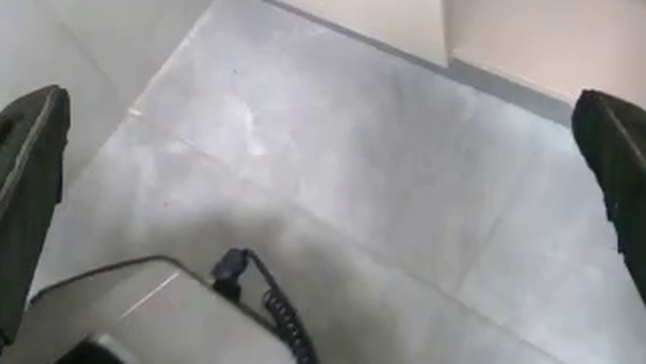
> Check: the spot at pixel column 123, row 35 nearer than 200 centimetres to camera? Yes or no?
Yes
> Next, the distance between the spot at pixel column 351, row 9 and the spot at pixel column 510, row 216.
About 31.3 centimetres
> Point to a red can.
Not found
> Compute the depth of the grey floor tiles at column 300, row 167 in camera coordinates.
About 90.5 centimetres
